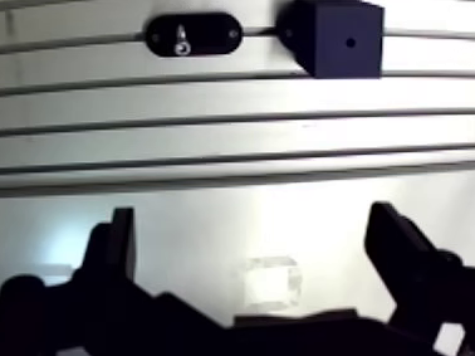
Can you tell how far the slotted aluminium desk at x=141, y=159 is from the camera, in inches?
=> About 22.6 inches from the camera.
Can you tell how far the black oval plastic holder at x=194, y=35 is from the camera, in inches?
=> About 19.5 inches from the camera.
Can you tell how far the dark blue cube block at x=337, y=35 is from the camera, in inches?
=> About 17.4 inches from the camera.
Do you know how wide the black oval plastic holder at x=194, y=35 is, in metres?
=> My estimate is 0.046 metres.
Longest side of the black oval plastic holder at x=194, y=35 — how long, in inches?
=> Best guess, 4.2 inches.
